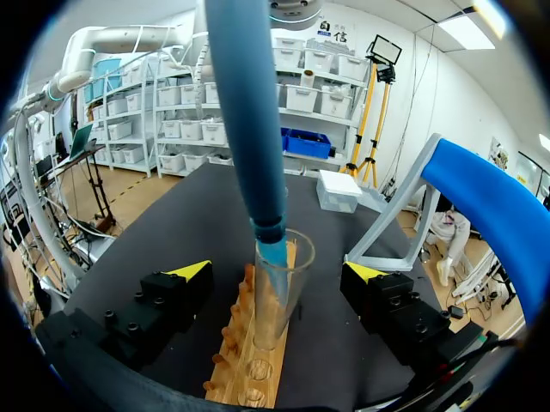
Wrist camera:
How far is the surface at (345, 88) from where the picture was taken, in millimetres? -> Around 1248mm.
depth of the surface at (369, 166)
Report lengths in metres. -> Around 1.769m.
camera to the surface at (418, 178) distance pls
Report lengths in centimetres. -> Around 20.4cm.
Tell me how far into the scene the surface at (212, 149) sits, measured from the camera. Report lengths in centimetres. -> Around 214.2cm.
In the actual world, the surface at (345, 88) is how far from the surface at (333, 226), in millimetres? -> Around 1377mm.
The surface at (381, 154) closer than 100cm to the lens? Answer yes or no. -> No.
